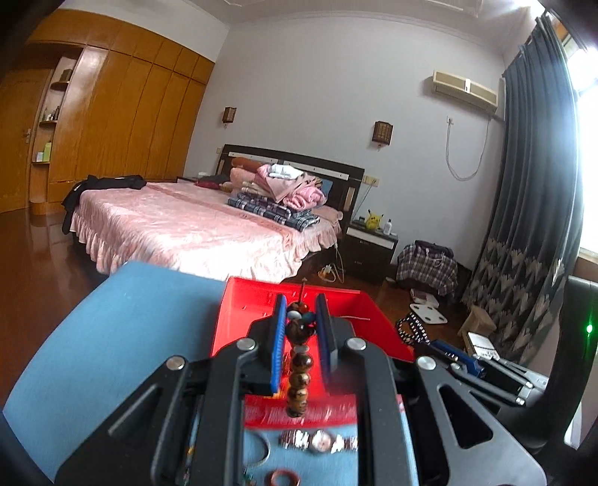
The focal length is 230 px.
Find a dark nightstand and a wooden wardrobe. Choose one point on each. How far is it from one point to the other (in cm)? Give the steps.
Dark nightstand: at (366, 250), depth: about 201.4 cm
Wooden wardrobe: at (129, 100), depth: about 188.5 cm
Offset across the image: about 338.4 cm
Depth offset = 201.4 - 188.5 = 12.9 cm
Total distance = sqrt(offset across the image^2 + depth offset^2) = sqrt(338.4^2 + 12.9^2) = 338.6 cm
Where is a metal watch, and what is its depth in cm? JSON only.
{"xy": [320, 442], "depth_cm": 16.9}
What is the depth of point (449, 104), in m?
1.767
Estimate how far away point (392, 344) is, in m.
0.291
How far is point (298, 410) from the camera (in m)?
0.087
